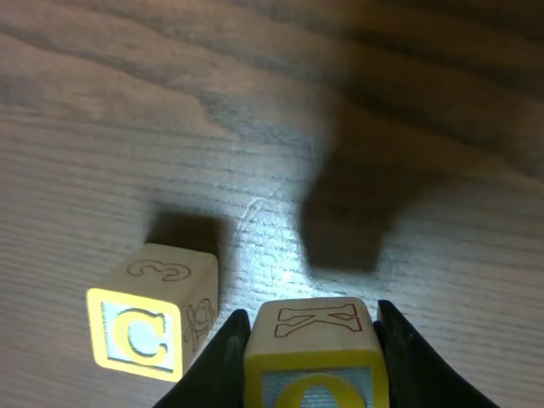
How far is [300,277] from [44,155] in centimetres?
10.1

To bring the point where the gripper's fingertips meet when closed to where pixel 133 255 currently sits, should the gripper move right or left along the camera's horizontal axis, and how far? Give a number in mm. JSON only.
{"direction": "left", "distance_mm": 55}

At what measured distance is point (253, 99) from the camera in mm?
112

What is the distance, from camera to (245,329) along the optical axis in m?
0.09

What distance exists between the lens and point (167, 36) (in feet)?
0.37

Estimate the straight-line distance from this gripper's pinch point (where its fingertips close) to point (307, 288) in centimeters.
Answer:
3.6

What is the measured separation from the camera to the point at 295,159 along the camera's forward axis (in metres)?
0.12

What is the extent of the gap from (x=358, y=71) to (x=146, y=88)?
0.07 meters

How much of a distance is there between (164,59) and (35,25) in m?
0.04

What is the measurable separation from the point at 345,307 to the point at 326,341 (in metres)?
0.02

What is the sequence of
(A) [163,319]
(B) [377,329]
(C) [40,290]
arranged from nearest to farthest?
1. (B) [377,329]
2. (A) [163,319]
3. (C) [40,290]

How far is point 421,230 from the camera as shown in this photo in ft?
0.37

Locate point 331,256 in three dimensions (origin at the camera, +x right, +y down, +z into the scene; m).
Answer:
(0.020, 0.018, 0.123)

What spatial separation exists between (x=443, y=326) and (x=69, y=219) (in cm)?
14.2

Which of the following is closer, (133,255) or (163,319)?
(163,319)

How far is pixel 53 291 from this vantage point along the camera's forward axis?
0.522ft

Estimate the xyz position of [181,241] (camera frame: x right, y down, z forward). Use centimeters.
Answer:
(-3.2, 1.4, 13.6)

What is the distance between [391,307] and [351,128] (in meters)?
0.05

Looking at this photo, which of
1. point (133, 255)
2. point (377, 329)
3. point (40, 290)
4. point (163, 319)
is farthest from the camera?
point (40, 290)

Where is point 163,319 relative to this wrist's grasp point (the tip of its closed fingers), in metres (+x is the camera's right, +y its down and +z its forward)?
(-0.039, -0.001, 0.015)

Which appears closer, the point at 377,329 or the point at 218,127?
the point at 377,329

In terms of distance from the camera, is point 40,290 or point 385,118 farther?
point 40,290

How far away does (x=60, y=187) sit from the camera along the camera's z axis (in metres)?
0.14

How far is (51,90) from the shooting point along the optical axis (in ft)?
0.42

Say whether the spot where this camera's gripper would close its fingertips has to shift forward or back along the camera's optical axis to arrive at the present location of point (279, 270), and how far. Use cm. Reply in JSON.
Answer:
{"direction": "forward", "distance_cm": 3.5}

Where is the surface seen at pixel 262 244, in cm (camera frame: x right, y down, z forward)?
(-0.3, 1.4, 12.8)

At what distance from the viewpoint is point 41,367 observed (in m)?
0.18
